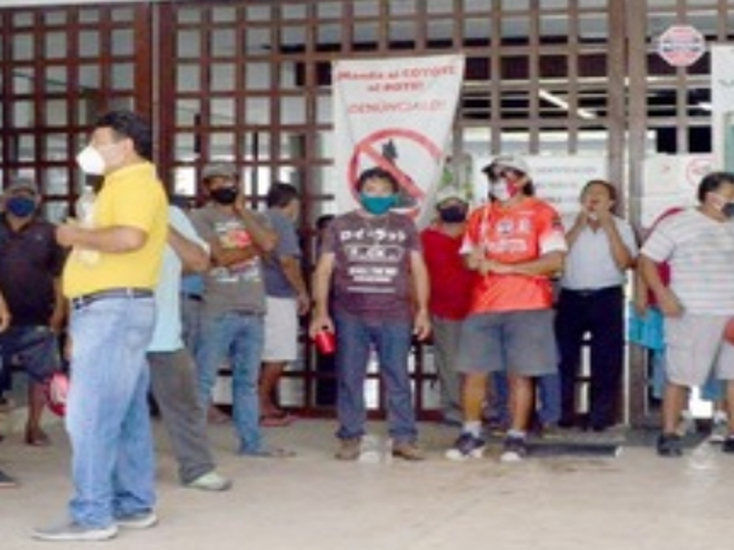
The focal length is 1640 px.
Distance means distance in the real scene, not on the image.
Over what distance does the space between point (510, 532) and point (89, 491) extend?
153 centimetres

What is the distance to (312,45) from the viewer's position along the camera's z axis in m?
9.55

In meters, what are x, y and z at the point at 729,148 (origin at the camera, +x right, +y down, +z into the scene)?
(1.97, -0.68, 8.82)

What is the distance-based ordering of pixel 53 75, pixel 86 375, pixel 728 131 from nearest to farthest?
pixel 86 375 → pixel 728 131 → pixel 53 75

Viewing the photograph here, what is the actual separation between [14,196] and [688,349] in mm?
3350

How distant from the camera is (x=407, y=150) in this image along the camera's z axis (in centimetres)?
928

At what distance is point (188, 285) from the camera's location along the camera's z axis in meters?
8.24

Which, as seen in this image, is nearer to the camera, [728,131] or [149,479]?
[149,479]

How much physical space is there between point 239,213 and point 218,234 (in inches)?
10.1

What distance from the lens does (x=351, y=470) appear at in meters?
7.62

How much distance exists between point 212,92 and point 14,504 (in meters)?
3.76

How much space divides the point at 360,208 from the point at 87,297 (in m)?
2.46

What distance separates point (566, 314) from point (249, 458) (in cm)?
187

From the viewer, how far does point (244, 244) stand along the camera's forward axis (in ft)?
26.4

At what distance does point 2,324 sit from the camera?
7286 millimetres

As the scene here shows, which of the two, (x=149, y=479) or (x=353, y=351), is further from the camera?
(x=353, y=351)

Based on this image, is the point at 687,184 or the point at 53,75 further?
the point at 53,75

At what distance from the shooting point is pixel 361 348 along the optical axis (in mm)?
7989

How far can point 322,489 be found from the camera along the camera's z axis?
707 centimetres

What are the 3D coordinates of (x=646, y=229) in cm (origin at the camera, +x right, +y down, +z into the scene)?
(154, -25, 902)

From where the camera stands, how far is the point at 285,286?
30.0ft

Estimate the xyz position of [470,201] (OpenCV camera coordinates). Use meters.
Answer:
(0.58, -0.41, 9.14)

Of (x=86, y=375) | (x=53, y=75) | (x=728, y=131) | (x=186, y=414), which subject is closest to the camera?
(x=86, y=375)
